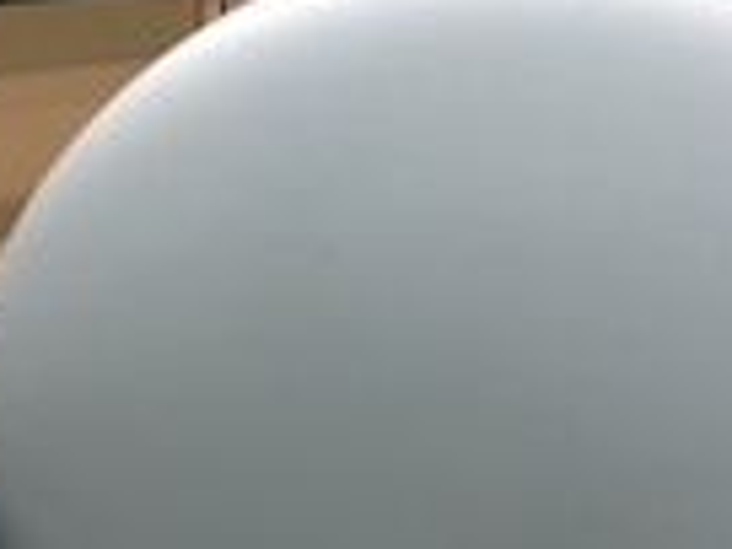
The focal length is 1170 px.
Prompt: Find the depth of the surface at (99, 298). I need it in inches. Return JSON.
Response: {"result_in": 3}

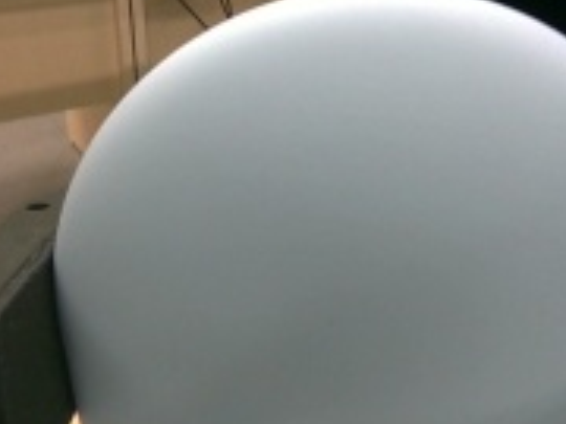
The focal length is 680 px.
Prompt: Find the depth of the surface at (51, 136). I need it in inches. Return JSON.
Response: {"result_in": 86}

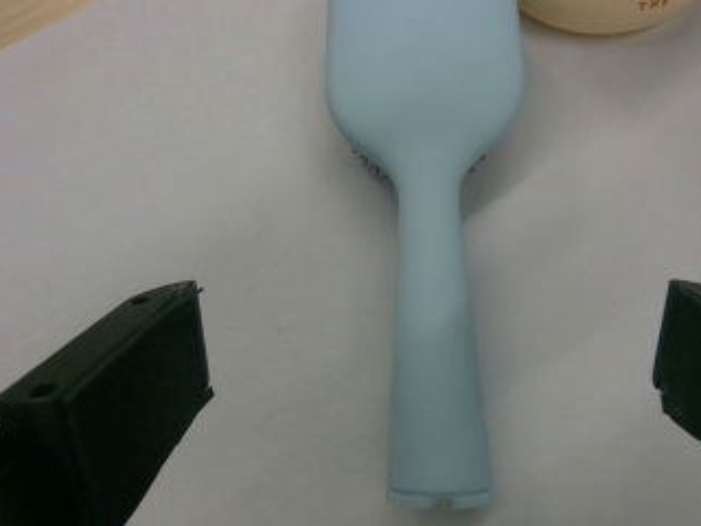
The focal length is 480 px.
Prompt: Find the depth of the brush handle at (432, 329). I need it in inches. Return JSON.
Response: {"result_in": 6}

